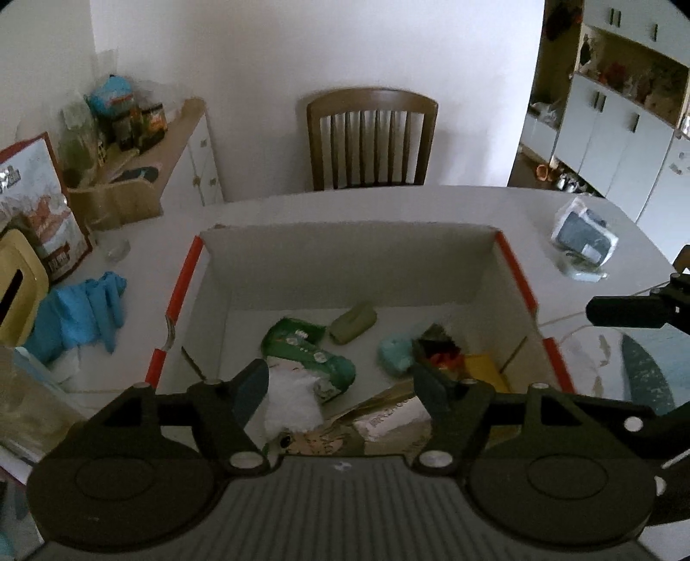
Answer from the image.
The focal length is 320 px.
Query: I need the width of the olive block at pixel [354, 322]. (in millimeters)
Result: It measures about 27 mm.
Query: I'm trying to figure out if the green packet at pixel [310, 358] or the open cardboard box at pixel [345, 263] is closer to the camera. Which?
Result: It looks like the green packet is nearer.
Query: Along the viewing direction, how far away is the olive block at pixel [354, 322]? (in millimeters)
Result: About 312 mm from the camera.
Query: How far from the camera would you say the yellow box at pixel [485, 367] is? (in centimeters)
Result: 25.1 cm or so.
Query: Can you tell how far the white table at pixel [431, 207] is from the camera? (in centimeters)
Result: About 47.2 cm from the camera.
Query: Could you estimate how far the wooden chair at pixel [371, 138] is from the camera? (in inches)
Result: Depth: 40.2 in.
